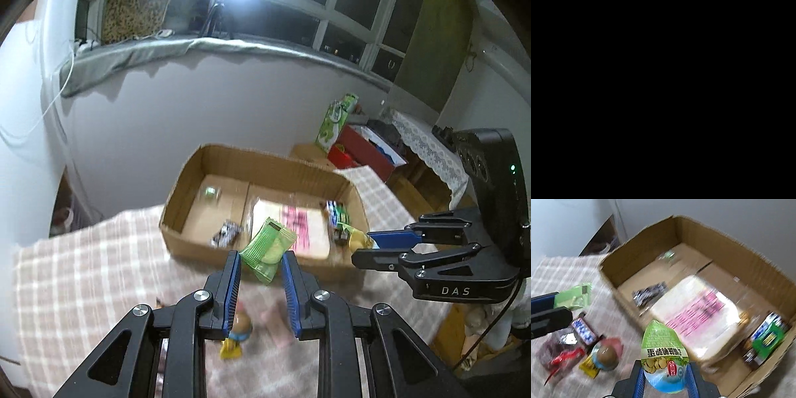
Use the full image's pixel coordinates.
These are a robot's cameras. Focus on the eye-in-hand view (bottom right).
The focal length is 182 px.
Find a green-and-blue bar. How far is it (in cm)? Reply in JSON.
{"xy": [765, 340], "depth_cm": 18.3}
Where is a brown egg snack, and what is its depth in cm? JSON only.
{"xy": [603, 357], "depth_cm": 22.9}
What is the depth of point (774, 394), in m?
0.181
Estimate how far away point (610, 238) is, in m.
0.794
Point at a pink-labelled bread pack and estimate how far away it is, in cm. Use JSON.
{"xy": [698, 318], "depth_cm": 20.2}
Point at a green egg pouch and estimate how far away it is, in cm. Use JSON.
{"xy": [665, 363], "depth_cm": 10.9}
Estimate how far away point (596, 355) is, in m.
0.233
